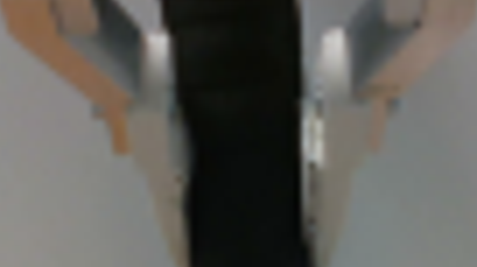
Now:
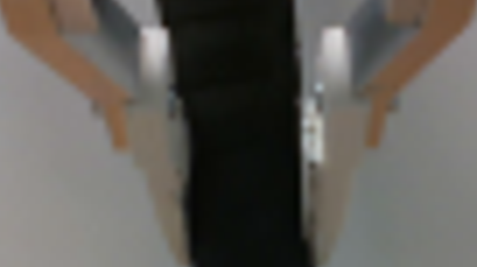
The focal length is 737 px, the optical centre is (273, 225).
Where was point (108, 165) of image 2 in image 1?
out of view
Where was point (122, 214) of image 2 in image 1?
out of view
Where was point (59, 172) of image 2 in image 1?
out of view
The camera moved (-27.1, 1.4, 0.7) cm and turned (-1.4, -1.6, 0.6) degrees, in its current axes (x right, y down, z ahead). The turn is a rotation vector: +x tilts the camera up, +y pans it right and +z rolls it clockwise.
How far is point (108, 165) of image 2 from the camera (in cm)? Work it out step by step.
Same point in image 1: out of view, so can't triangulate
Depth by eye ≈ 31.2 cm
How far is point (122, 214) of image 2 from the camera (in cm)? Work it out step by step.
Same point in image 1: out of view, so can't triangulate
Depth by eye ≈ 31.1 cm
